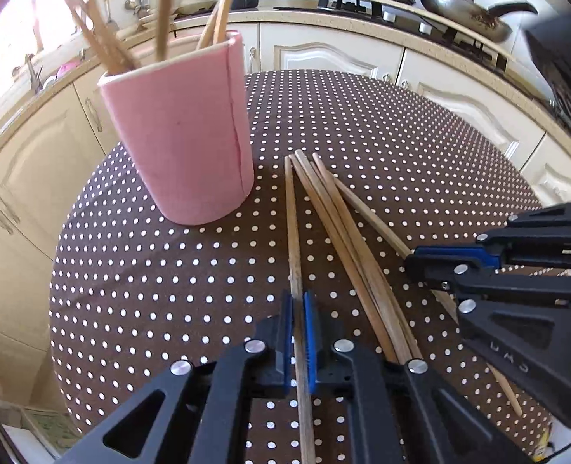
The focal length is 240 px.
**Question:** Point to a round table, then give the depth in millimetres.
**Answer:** 371,135, 213 mm

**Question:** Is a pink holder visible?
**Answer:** yes

